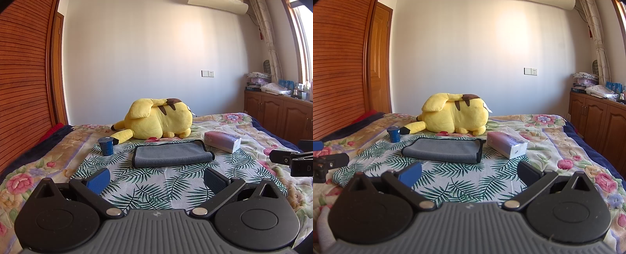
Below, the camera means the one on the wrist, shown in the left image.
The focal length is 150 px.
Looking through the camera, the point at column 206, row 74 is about 167.6 cm away.
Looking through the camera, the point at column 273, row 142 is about 63.8 cm away.
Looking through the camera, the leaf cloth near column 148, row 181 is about 41.3 cm away.
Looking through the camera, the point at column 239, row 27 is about 141.4 cm away.
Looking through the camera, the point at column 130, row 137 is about 78.8 cm away.
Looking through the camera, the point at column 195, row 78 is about 169.1 cm away.
